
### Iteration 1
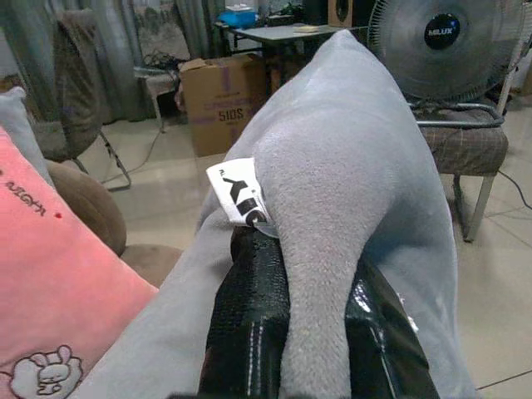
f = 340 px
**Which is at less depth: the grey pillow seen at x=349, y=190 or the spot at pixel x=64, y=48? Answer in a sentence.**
The grey pillow seen at x=349, y=190 is closer.

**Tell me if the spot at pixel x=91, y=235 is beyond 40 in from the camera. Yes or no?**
No.


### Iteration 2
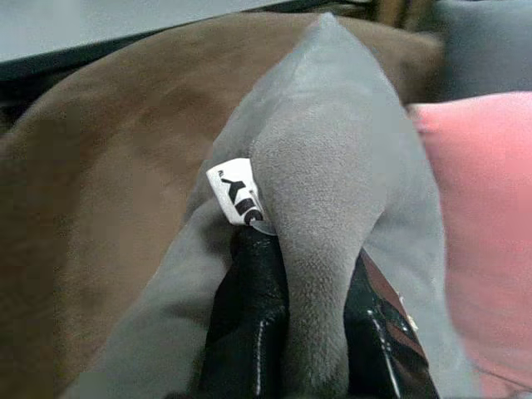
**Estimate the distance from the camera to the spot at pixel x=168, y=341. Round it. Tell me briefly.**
About 3 in from the camera.

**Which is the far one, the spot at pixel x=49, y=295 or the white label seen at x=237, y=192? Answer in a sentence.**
The spot at pixel x=49, y=295 sits farther back.

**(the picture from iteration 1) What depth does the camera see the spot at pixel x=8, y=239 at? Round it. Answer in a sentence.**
The camera is 16 in from the spot at pixel x=8, y=239.

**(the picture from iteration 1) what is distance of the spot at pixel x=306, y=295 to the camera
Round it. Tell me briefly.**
2 in from the camera.

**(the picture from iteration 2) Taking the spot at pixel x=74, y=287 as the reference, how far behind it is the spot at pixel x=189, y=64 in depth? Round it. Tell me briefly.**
6 in more distance.

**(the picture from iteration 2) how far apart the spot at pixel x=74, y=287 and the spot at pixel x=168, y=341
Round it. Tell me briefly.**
~7 in

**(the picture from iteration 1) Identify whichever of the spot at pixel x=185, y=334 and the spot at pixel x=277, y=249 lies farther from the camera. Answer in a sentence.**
The spot at pixel x=185, y=334 is the farther one.

